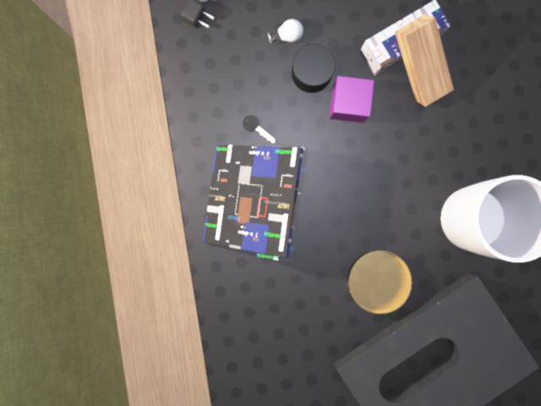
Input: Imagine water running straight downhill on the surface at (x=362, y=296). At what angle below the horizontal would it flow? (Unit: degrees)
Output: about 0 degrees
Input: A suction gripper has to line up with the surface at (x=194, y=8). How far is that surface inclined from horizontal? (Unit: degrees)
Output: about 1 degree
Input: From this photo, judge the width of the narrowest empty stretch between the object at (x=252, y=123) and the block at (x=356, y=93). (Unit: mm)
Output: about 77 mm
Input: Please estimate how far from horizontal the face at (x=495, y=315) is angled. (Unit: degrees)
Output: about 0 degrees
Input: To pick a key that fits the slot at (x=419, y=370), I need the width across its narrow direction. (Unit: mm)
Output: about 40 mm
